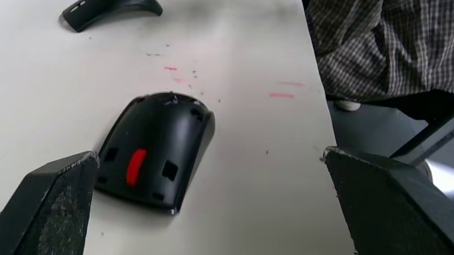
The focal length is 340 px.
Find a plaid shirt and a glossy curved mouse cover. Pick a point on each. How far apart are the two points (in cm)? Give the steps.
Plaid shirt: pixel (374, 44), depth ≈ 78.7 cm
Glossy curved mouse cover: pixel (154, 147), depth ≈ 20.0 cm
Gap across the image ≈ 50.5 cm
Depth gap = 78.7 - 20.0 = 58.7 cm
Distance = √(gap across the image² + depth gap²) = √(50.5² + 58.7²) = 77.4 cm
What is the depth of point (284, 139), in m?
0.245
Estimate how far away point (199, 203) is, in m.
0.197
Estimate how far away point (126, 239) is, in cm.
17.7
